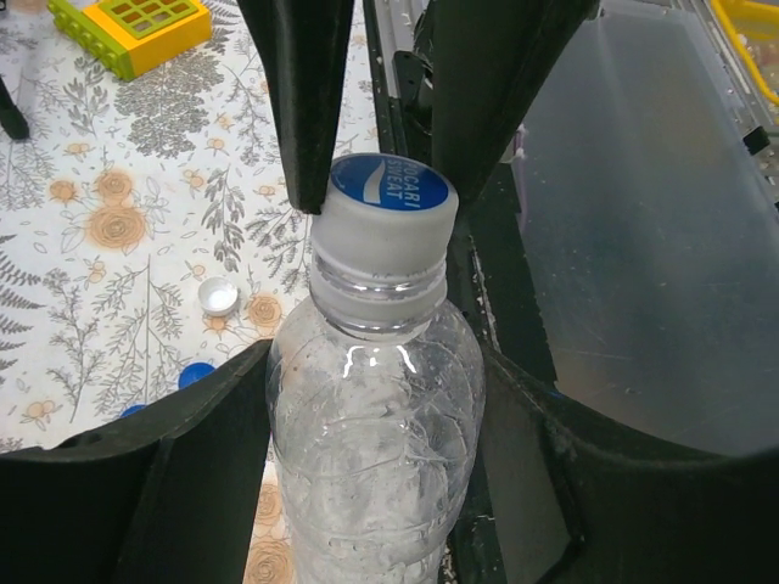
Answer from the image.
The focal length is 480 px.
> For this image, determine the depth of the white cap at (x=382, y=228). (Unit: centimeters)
Approx. 8.9 cm
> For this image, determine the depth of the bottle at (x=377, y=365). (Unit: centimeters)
Approx. 10.9 cm
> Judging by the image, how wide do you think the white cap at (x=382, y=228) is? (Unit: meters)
Approx. 0.028 m
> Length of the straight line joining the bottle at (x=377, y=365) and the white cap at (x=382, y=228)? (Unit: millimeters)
Approx. 35 mm
